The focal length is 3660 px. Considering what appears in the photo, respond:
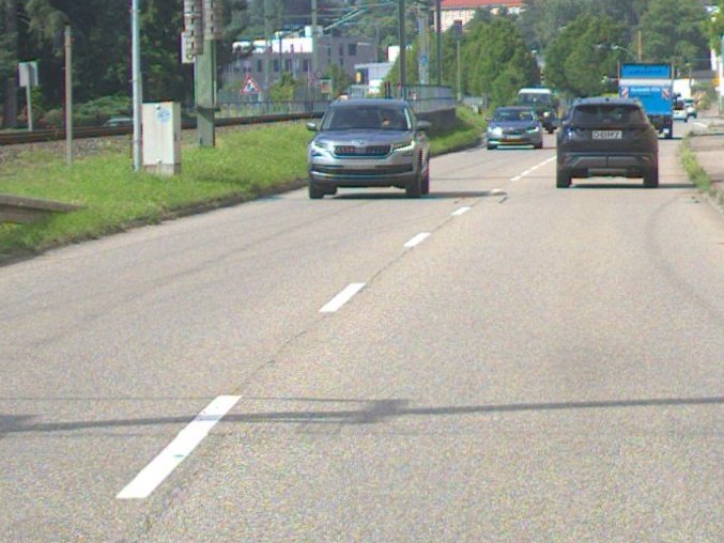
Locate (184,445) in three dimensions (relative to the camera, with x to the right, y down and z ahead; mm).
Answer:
(-788, 767, 16418)

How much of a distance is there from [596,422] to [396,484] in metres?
2.56

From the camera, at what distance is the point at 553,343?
896 inches

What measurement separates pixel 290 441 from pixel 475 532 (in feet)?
10.8

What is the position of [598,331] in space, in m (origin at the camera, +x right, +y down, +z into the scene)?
(1.55, 0.40, 24.02)

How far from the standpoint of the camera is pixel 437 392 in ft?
62.3

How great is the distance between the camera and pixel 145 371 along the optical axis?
20.8 m

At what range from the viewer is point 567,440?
16.4 meters

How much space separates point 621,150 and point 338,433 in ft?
161

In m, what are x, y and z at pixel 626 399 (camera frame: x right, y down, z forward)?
(1.35, 0.65, 18.74)

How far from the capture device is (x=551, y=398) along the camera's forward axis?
18.7m

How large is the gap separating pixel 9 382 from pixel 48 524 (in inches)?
254

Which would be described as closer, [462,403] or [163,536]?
[163,536]

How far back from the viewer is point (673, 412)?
1799cm

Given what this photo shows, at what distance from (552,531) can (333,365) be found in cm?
757

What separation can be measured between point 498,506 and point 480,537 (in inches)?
35.2

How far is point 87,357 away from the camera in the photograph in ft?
71.1

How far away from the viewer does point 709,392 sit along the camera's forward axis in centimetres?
1906

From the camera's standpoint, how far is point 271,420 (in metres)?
17.4

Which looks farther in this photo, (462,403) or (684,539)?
(462,403)
